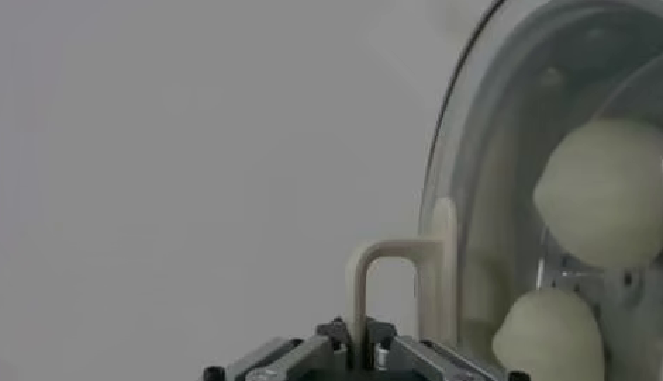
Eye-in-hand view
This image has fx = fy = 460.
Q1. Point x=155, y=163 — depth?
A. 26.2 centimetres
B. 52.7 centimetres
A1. B.

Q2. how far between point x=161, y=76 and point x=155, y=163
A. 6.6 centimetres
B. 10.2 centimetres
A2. B.

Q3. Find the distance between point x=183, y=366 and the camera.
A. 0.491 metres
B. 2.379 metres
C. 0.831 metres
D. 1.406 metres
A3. A.

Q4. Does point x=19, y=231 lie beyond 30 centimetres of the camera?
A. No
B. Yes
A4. B.

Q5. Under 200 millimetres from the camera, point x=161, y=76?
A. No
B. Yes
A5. A.

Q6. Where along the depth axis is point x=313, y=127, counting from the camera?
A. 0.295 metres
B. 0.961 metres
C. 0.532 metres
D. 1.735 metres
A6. C.

